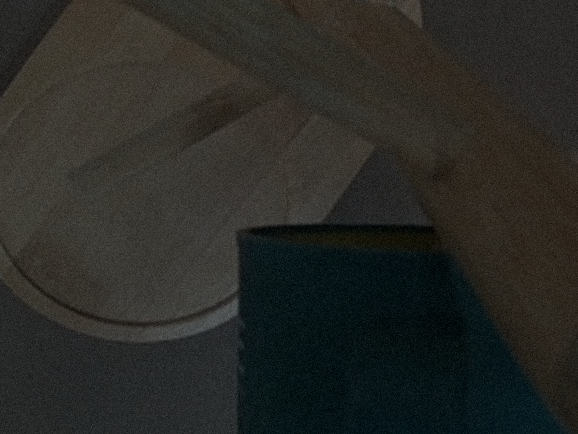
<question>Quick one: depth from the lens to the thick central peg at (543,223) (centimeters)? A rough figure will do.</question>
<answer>approx. 11 cm</answer>
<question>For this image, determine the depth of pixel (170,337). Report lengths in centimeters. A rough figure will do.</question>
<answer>approx. 41 cm</answer>
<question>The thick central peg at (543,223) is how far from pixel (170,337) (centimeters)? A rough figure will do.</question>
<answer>approx. 32 cm</answer>
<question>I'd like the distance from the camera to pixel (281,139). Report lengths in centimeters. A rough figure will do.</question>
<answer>approx. 37 cm</answer>
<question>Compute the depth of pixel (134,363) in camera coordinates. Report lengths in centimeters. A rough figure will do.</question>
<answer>approx. 42 cm</answer>
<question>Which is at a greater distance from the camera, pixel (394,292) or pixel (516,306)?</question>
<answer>pixel (394,292)</answer>
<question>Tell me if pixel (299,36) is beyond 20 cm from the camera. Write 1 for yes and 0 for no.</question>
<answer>0</answer>
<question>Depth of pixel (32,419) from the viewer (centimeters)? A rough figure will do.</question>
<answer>approx. 43 cm</answer>
